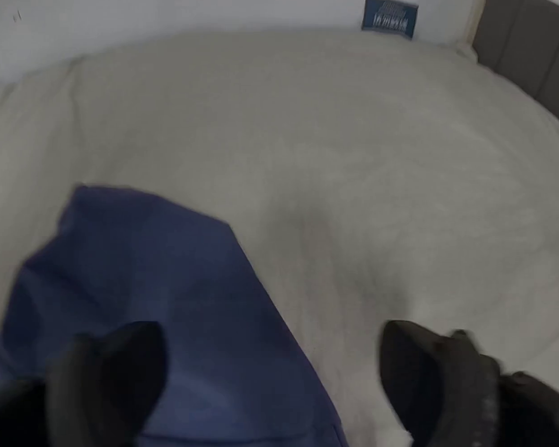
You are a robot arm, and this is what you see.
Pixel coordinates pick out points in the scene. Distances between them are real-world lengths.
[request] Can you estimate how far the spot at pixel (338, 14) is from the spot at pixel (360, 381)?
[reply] Approx. 82.8cm.
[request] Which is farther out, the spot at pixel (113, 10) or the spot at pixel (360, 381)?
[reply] The spot at pixel (113, 10).
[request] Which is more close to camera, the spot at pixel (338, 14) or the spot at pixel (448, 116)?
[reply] The spot at pixel (448, 116).
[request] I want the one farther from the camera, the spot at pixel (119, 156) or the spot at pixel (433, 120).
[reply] The spot at pixel (433, 120).
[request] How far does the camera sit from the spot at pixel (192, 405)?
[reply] Approx. 11.6cm.
